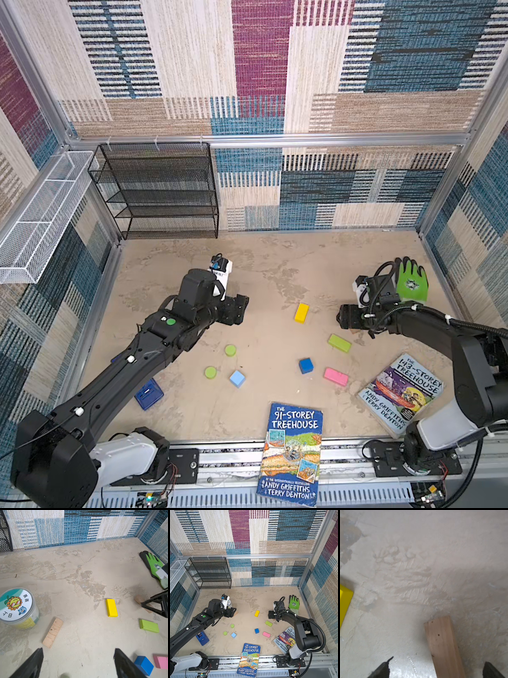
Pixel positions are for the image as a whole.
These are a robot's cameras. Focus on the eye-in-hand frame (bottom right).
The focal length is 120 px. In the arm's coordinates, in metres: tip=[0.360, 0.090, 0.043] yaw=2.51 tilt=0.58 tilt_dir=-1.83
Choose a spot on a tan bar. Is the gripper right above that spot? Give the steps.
Tan bar: pixel (447, 659)
Going straight down, the gripper lands at: (437, 665)
Gap right in the picture ≈ 0.009 m
Gap up in the picture ≈ 0.005 m
Picture right, in the arm's axes = (cos(yaw), sin(yaw)) = (cos(2.51), sin(2.51)) = (-0.807, 0.590)
Picture up, in the arm's axes = (-sin(yaw), cos(yaw)) = (-0.590, -0.807)
Move = gap right × picture right + gap up × picture up = 0.009 × (-0.807, 0.590) + 0.005 × (-0.590, -0.807) = (-0.010, 0.001) m
Target = tip + move = (0.360, 0.090) + (-0.010, 0.001) = (0.350, 0.091) m
Distance to move = √((-0.010)² + 0.001²) = 0.010 m
Lined up (within 0.02 m)? 0.010 < 0.02, so yes
